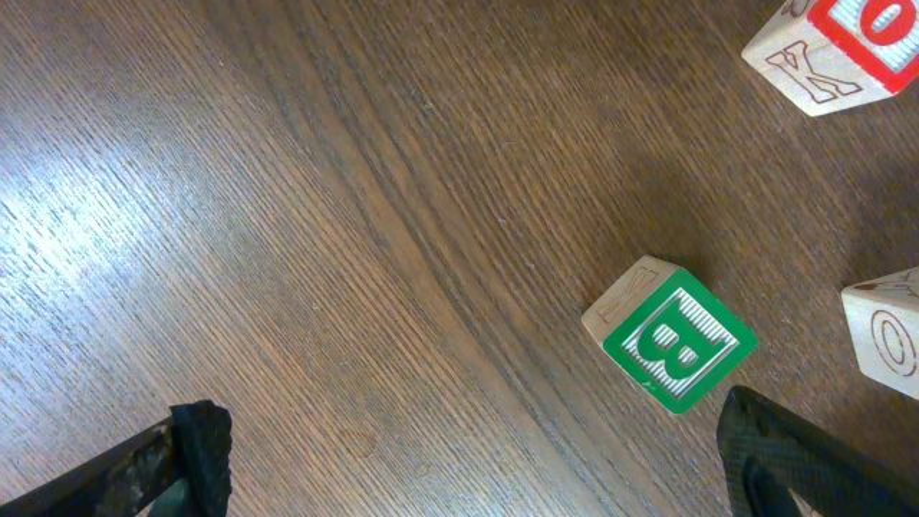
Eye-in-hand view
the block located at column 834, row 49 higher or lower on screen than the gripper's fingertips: higher
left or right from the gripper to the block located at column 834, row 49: right
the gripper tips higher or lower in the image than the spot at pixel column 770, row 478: higher
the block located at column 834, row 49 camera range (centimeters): 11.5
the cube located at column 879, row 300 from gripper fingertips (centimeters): 12.9
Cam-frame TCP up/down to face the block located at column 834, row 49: up
